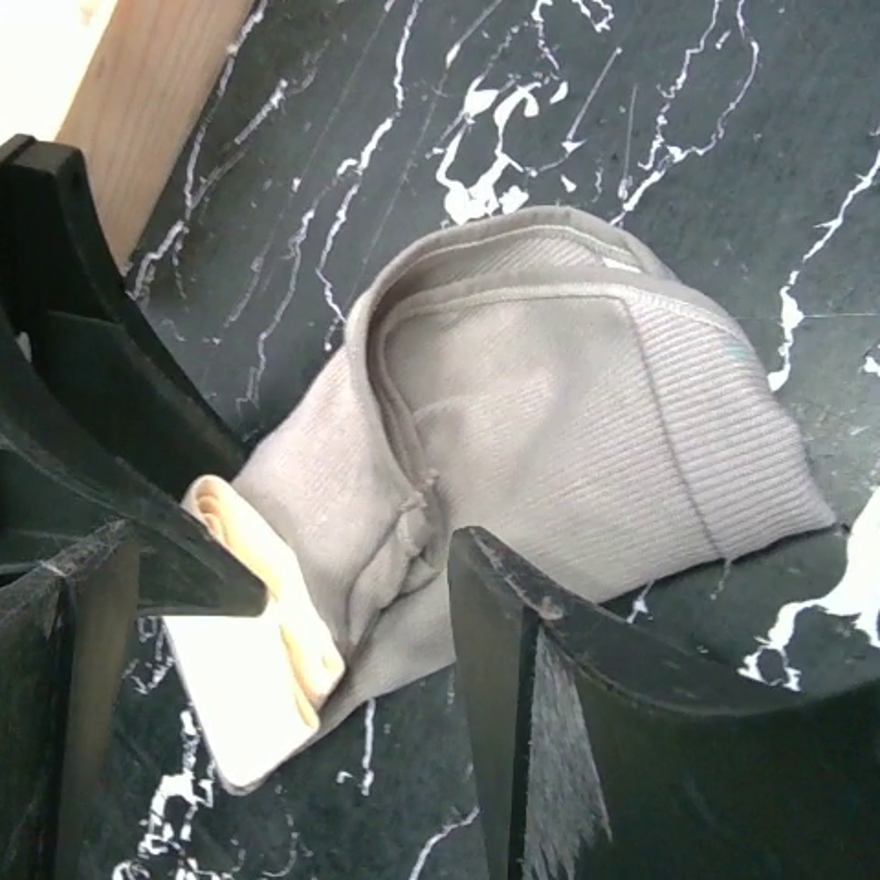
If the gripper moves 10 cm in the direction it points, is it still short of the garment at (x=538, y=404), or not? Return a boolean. false
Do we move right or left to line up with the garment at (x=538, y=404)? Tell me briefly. Right, as far as I can tell.
